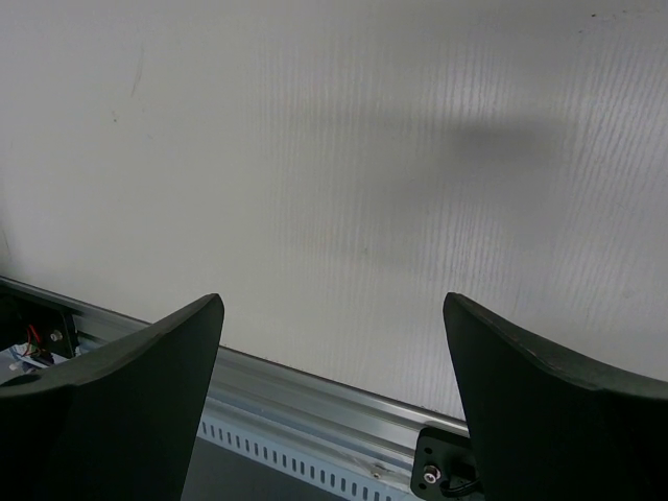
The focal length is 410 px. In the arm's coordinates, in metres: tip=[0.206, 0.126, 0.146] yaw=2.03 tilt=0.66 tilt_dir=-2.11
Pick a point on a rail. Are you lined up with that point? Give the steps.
Rail: at (313, 402)
Spot straight below the gripper: (414, 219)
Error right in the image: about -0.082 m
Error up in the image: about -0.176 m
Image right, in the arm's axes = (cos(yaw), sin(yaw)) = (cos(2.03), sin(2.03)) = (-0.443, 0.896)
Image up, in the arm's axes = (-sin(yaw), cos(yaw)) = (-0.896, -0.443)
Move = error right * image right + error up * image up = -0.082 * (-0.443, 0.896) + (-0.176) * (-0.896, -0.443) = (0.194, 0.004) m
New position = tip + move = (0.206, 0.126) + (0.194, 0.004) = (0.400, 0.130) m
Length of the move = sqrt(0.194^2 + 0.004^2) = 0.194 m
Lined up (within 0.02 m)? 0.194 >= 0.02, so no
